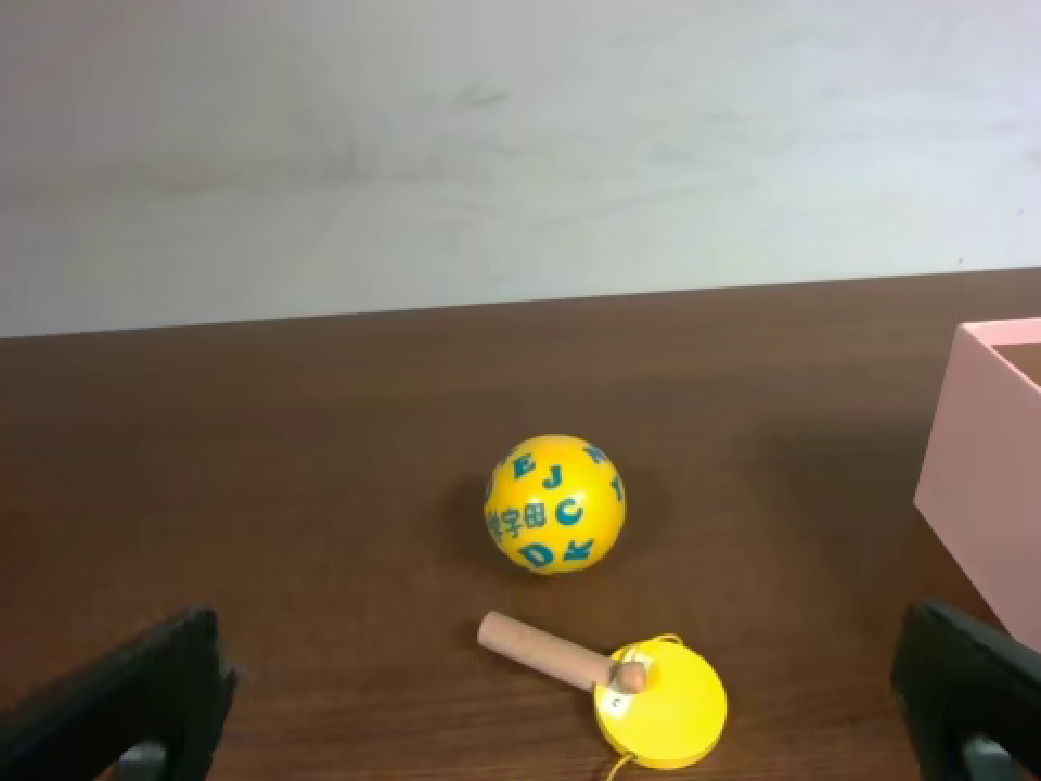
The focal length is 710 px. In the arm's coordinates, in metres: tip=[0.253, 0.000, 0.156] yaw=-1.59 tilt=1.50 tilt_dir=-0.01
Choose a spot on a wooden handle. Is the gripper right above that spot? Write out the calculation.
Wooden handle: at (547, 651)
Where the gripper would land: below the image
Error right in the image ≈ -0.016 m
Error up in the image ≈ 0.127 m
Image right, in the arm's axes = (cos(yaw), sin(yaw)) = (cos(-1.59), sin(-1.59)) = (-0.019, -1.000)
Image up, in the arm's axes = (-sin(yaw), cos(yaw)) = (1.000, -0.019)
Move = error right · image right + error up · image up = -0.016 · (-0.019, -1.000) + 0.127 · (1.000, -0.019) = (0.127, 0.014) m
Goal = tip + move = (0.253, 0.000) + (0.127, 0.014) = (0.380, 0.014) m
Length of the move = √(0.127² + 0.014²) = 0.128 m
Lined up (within 0.02 m)? 0.128 ≥ 0.02, so no
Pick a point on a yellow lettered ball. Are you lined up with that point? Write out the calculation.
Yellow lettered ball: at (554, 506)
Where the gripper would land: below the image
Error right in the image ≈ -0.012 m
Error up in the image ≈ 0.171 m
Image right, in the arm's axes = (cos(yaw), sin(yaw)) = (cos(-1.59), sin(-1.59)) = (-0.019, -1.000)
Image up, in the arm's axes = (-sin(yaw), cos(yaw)) = (1.000, -0.019)
Move = error right · image right + error up · image up = -0.012 · (-0.019, -1.000) + 0.171 · (1.000, -0.019) = (0.171, 0.009) m
Goal = tip + move = (0.253, 0.000) + (0.171, 0.009) = (0.424, 0.009) m
Length of the move = √(0.171² + 0.009²) = 0.171 m
Lined up (within 0.02 m)? 0.171 ≥ 0.02, so no
